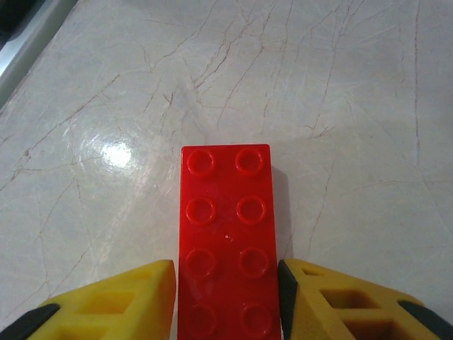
- depth to the long red lego at 228,281 (mm): 86
